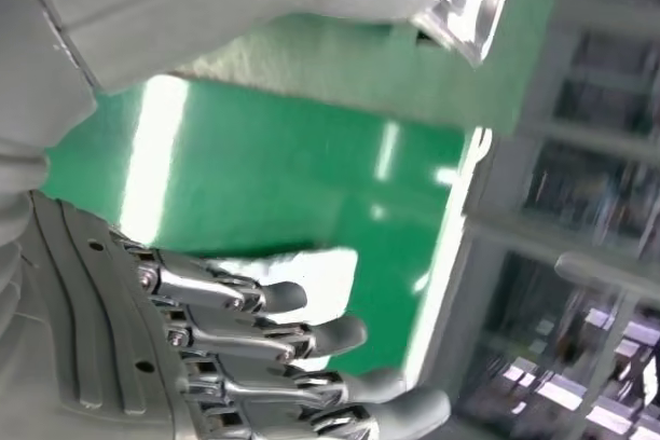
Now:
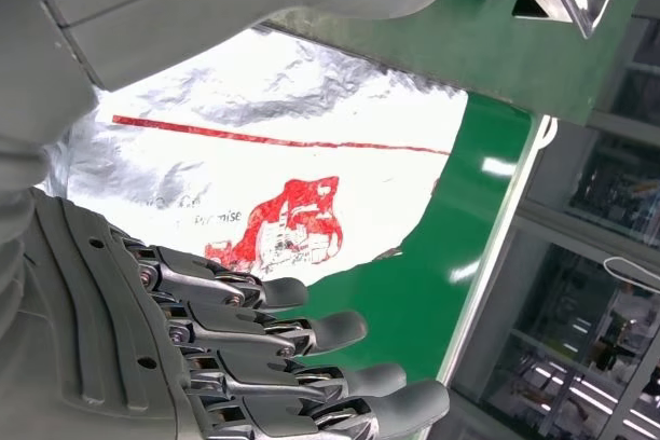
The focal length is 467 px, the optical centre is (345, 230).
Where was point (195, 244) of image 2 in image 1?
hidden
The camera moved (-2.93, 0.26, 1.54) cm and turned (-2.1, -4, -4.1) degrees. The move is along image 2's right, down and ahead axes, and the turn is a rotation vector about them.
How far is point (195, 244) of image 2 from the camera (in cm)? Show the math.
Match in image 1: hidden, so can't triangulate
Depth by eye ≈ 23.8 cm
